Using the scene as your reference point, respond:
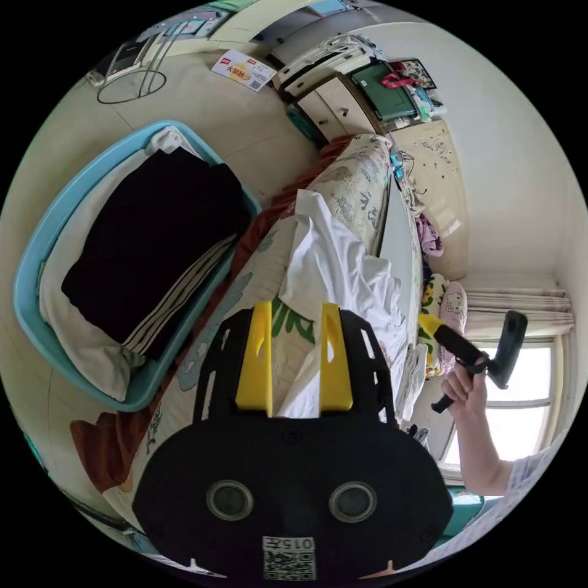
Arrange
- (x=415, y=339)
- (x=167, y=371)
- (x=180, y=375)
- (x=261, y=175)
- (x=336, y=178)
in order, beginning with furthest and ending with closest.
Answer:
(x=415, y=339) > (x=261, y=175) > (x=336, y=178) > (x=167, y=371) > (x=180, y=375)

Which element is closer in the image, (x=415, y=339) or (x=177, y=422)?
(x=177, y=422)

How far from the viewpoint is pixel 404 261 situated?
0.549 metres

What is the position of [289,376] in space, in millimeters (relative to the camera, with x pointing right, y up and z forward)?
(-5, -79, 155)

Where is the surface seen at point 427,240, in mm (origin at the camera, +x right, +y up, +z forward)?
(1115, 461, 1155)

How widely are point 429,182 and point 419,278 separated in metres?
0.776

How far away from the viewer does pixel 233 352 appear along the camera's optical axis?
0.261 ft

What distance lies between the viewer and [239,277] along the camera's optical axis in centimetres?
20.4

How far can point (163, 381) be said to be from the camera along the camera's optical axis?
0.645 ft

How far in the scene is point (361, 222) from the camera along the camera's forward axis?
0.325m

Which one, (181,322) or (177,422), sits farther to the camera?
(181,322)

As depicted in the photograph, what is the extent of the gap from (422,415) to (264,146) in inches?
86.04

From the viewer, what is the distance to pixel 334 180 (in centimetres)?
31.4

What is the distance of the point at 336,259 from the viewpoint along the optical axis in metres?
0.213

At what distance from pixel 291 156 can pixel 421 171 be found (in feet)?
3.153

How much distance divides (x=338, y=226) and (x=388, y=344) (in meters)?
0.295

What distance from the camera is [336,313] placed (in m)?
0.105

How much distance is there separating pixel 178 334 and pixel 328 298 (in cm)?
22.5

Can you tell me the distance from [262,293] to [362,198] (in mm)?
342

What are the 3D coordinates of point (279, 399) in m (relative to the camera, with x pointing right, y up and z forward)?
(-0.014, -0.100, 0.145)

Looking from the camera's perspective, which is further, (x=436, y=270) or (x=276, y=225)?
(x=436, y=270)

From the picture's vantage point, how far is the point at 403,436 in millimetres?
40

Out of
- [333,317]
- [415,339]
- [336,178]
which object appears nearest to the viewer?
[333,317]
